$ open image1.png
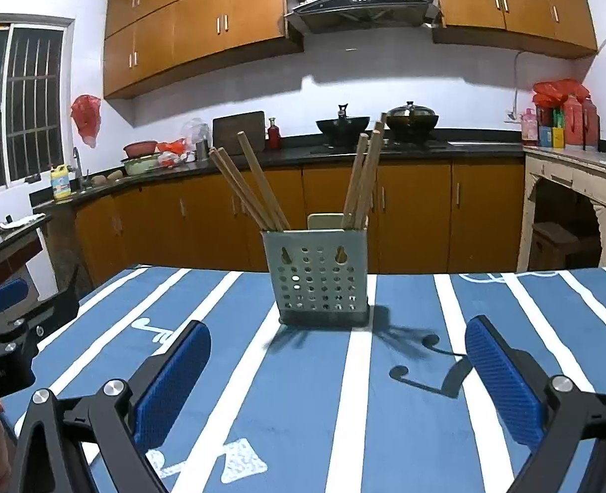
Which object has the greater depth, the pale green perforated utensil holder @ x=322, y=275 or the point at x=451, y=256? The point at x=451, y=256 is deeper.
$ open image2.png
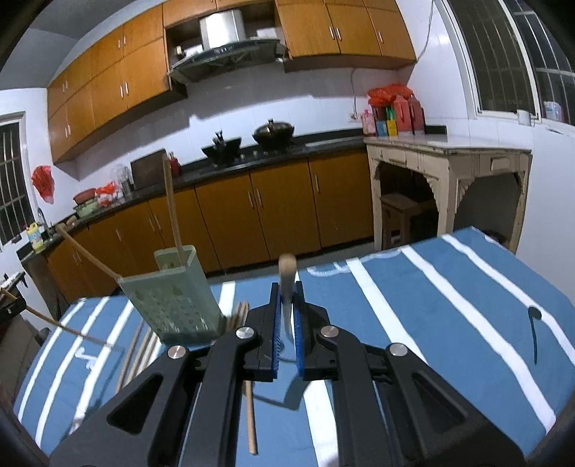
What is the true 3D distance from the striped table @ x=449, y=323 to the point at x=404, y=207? roughly 3.1 feet
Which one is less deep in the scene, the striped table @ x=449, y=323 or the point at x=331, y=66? Should be the striped table @ x=449, y=323.
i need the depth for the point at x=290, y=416 I'd say 0.6 feet.
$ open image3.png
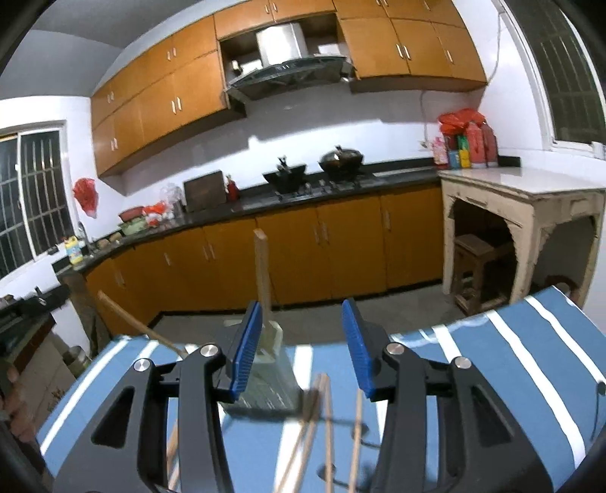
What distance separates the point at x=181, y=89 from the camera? Its depth is about 4.3 feet.
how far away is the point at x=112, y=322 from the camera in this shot Maybe 4.0 feet.
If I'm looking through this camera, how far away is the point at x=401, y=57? I'd say 3.6 feet.
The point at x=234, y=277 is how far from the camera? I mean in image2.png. Approximately 5.2 feet.
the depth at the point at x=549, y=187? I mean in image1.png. Depth: 3.8 feet.
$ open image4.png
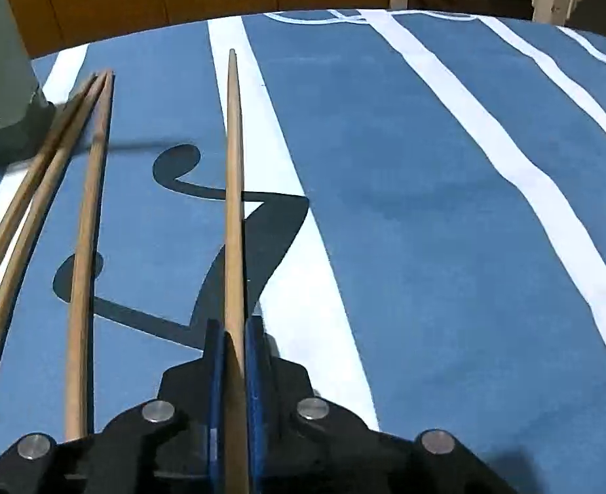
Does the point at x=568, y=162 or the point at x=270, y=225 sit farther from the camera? It's the point at x=568, y=162.
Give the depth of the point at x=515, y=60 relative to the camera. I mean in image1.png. Its depth is about 4.7 feet.
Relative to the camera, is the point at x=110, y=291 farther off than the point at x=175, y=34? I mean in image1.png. No.
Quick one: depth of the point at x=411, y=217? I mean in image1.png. It's 4.9 feet away.
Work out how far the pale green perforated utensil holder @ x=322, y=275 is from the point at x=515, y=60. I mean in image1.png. I get 7.1 feet.
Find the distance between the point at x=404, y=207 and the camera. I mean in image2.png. Depth: 3.5 feet.
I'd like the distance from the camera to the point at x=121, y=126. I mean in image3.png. The point at x=121, y=126 sits about 4.7 feet away.
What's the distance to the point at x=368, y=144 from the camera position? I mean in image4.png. Roughly 0.6 feet from the viewpoint.
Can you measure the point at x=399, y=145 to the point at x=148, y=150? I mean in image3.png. Roughly 7.2 feet in a straight line.
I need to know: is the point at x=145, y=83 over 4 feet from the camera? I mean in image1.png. Yes.
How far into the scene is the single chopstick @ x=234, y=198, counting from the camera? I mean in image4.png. Depth: 0.5 feet.
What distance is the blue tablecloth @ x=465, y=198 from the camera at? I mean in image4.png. The depth is 0.6 feet.
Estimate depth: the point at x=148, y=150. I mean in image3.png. I'd say 5.5 feet.
